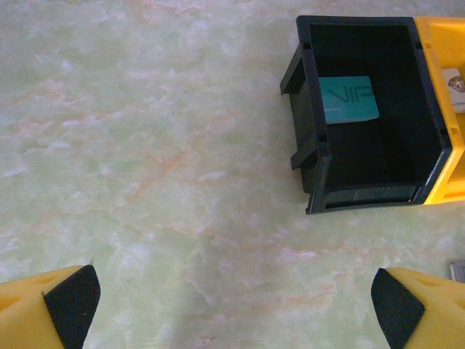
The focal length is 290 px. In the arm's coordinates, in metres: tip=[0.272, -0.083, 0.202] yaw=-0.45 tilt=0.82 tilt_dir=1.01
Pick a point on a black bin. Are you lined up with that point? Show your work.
Black bin: at (312, 153)
Spot straight below the gripper: (214, 263)
Gap right in the picture ≈ 0.080 m
Gap up in the picture ≈ 0.093 m
Picture right, in the arm's axes = (cos(yaw), sin(yaw)) = (cos(-0.45), sin(-0.45)) = (0.900, -0.435)
Picture up, in the arm's axes = (-sin(yaw), cos(yaw)) = (0.435, 0.900)
Move = gap right × picture right + gap up × picture up = 0.080 × (0.900, -0.435) + 0.093 × (0.435, 0.900) = (0.112, 0.049) m
Target = tip + move = (0.272, -0.083) + (0.112, 0.049) = (0.384, -0.034) m
Length of the move = √(0.112² + 0.049²) = 0.122 m
Lined up (within 0.02 m)? 0.122 ≥ 0.02, so no
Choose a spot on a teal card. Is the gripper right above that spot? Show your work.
Teal card: at (349, 99)
Spot straight below the gripper: (214, 263)
Gap right in the picture ≈ 0.148 m
Gap up in the picture ≈ 0.180 m
Picture right, in the arm's axes = (cos(yaw), sin(yaw)) = (cos(-0.45), sin(-0.45)) = (0.900, -0.435)
Picture up, in the arm's axes = (-sin(yaw), cos(yaw)) = (0.435, 0.900)
Move = gap right × picture right + gap up × picture up = 0.148 × (0.900, -0.435) + 0.180 × (0.435, 0.900) = (0.211, 0.098) m
Target = tip + move = (0.272, -0.083) + (0.211, 0.098) = (0.483, 0.015) m
Length of the move = √(0.211² + 0.098²) = 0.233 m
Lined up (within 0.02 m)? 0.233 ≥ 0.02, so no
